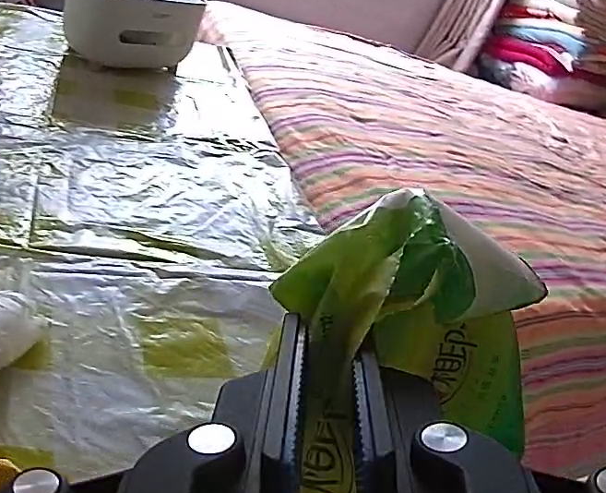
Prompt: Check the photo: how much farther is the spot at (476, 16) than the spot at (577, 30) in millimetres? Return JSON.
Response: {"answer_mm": 427}

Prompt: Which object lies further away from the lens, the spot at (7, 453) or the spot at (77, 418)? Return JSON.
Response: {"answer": "spot at (77, 418)"}

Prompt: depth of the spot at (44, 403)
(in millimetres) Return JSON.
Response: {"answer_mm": 276}

